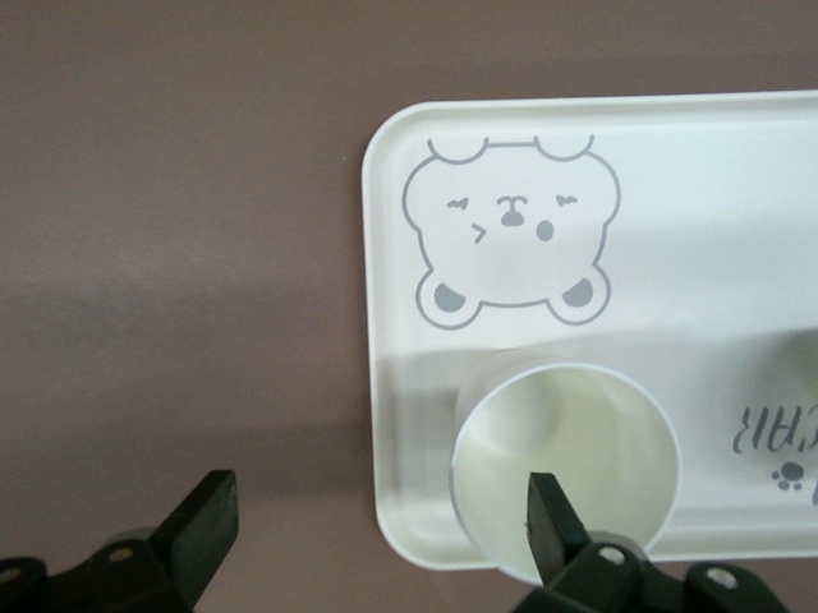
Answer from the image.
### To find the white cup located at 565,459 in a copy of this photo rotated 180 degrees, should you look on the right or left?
left

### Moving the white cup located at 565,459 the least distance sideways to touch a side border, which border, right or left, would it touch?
right

